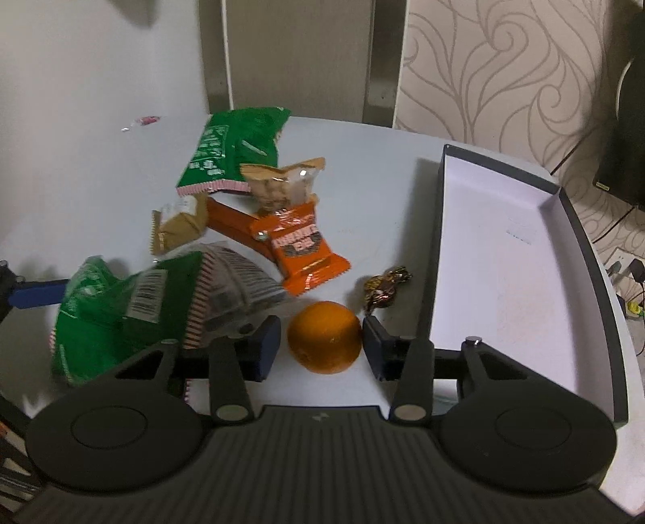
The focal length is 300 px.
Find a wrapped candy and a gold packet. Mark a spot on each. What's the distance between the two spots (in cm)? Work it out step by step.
Wrapped candy: at (383, 286), depth ≈ 21.0 cm
Gold packet: at (177, 226), depth ≈ 23.5 cm
Gap in the image plane ≈ 17.1 cm
Depth gap = 23.5 - 21.0 = 2.5 cm
Total distance = √(gap in the image plane² + depth gap²) = √(17.1² + 2.5²) = 17.3 cm
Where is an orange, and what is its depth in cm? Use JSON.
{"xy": [325, 343], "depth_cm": 12.3}
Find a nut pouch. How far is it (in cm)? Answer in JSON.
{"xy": [282, 186], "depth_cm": 22.7}
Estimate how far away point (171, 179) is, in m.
0.331
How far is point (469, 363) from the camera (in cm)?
7.4
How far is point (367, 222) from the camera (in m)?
0.279
